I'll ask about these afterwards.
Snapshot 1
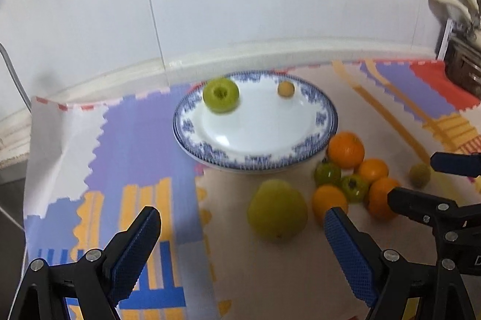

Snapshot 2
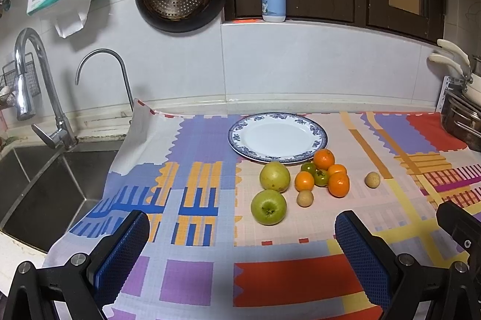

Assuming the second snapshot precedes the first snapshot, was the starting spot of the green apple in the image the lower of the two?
yes
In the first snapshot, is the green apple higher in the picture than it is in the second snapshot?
yes
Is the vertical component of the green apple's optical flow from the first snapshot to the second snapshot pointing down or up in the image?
down
